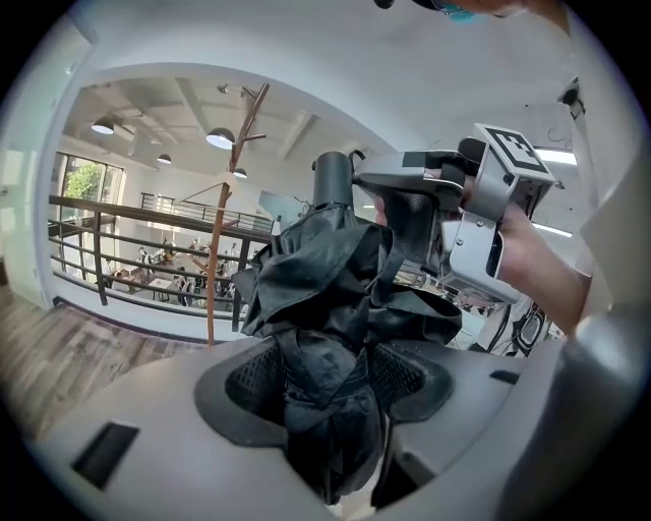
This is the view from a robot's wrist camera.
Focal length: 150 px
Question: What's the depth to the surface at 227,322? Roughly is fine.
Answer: Somewhere near 125 cm.

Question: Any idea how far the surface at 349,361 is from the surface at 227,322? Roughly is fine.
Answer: approx 160 cm

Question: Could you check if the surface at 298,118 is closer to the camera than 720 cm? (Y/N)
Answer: Y

